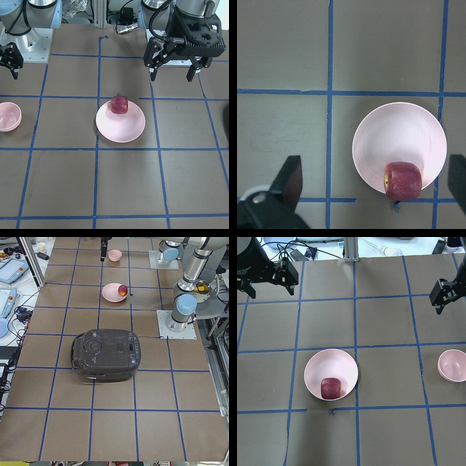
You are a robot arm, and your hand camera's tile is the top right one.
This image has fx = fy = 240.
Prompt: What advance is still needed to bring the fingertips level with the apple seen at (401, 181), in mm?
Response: approx. 274mm

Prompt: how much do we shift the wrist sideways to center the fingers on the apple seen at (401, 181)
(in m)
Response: right: 0.067m

